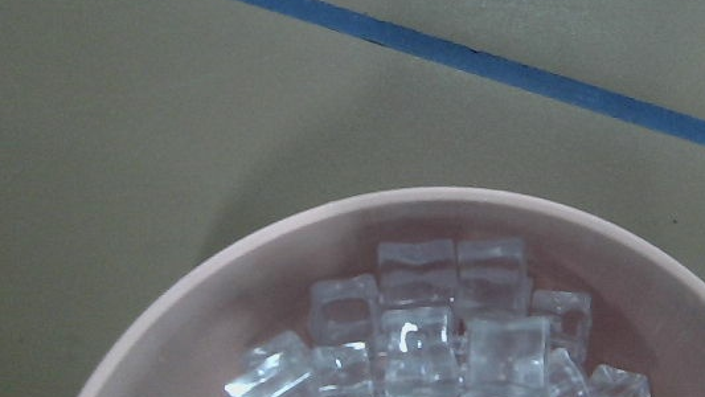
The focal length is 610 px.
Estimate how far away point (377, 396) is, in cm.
19.2
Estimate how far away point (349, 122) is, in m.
0.249
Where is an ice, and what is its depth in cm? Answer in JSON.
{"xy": [418, 275], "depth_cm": 19.3}
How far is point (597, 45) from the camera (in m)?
0.253
